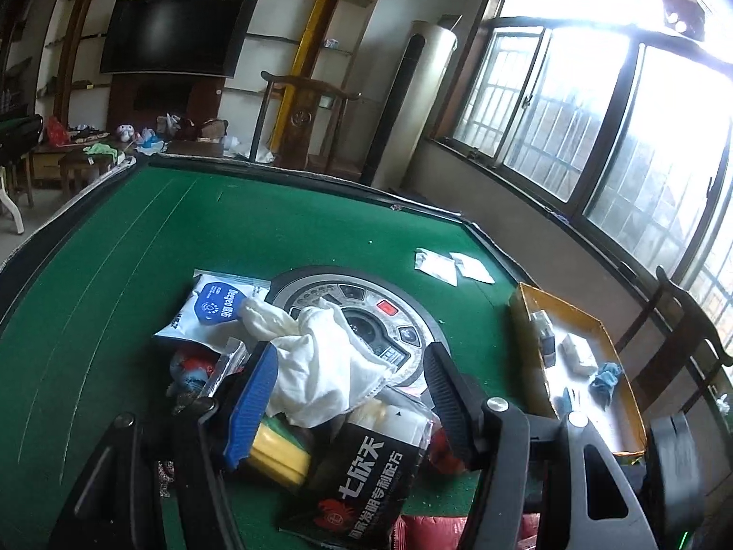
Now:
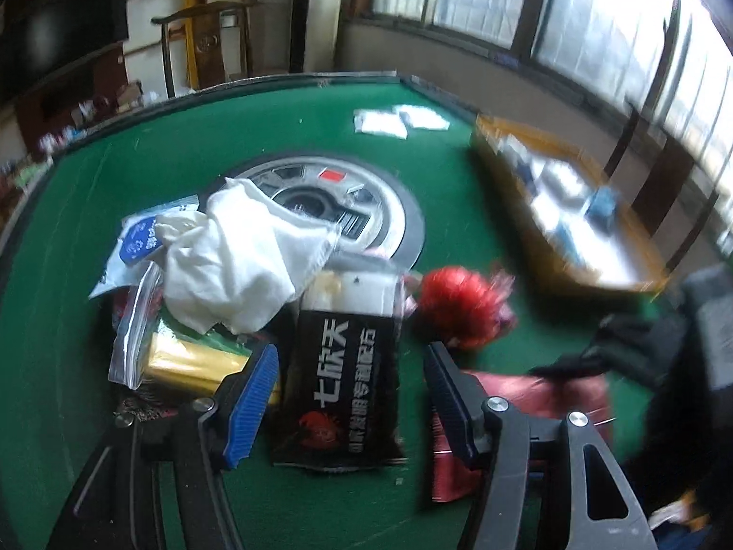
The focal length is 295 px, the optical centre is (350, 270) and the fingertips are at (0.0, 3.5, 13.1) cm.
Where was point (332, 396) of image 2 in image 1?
[353, 492]
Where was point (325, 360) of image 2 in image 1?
[356, 465]
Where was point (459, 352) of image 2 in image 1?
[442, 492]
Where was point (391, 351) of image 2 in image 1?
[410, 472]
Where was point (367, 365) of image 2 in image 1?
[389, 477]
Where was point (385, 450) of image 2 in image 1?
[376, 542]
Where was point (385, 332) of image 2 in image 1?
[410, 458]
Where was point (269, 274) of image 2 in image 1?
[339, 393]
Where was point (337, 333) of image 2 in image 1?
[373, 448]
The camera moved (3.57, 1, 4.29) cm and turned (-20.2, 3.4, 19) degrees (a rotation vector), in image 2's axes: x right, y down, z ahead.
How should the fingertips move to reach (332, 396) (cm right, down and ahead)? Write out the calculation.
In image 1: (353, 492)
Lens distortion: too large to triangulate
Estimated depth ≈ 13.0 cm
Right of the camera ≈ -0.8 cm
Down from the camera ≈ 5.9 cm
Offset = (right, down, depth) − fingertips = (-0.8, 5.9, 13.0) − (0.0, 3.5, 13.1) = (-0.8, 2.4, -0.1) cm
Would the fingertips close on that exact spot? no
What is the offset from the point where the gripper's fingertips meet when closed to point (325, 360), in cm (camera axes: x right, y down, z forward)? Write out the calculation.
In image 1: (356, 465)
Lens distortion: too large to triangulate
Estimated depth ≈ 13.6 cm
Right of the camera ≈ -1.2 cm
Down from the camera ≈ 4.3 cm
Offset = (right, down, depth) − fingertips = (-1.2, 4.3, 13.6) − (0.0, 3.5, 13.1) = (-1.2, 0.8, 0.5) cm
Would the fingertips close on that exact spot? yes
